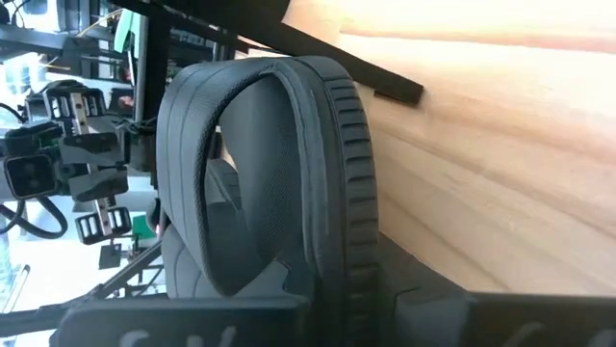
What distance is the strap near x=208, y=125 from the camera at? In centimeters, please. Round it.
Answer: The strap near x=208, y=125 sits about 10 cm away.
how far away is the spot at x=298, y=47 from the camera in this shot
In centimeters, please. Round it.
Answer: I'd estimate 14 cm.
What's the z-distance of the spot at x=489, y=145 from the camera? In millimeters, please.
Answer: Somewhere near 138 mm.
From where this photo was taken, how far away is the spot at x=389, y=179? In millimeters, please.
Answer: I'd estimate 193 mm.
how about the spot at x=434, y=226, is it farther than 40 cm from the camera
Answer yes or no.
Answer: No
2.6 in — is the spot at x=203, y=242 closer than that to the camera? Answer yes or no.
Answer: No
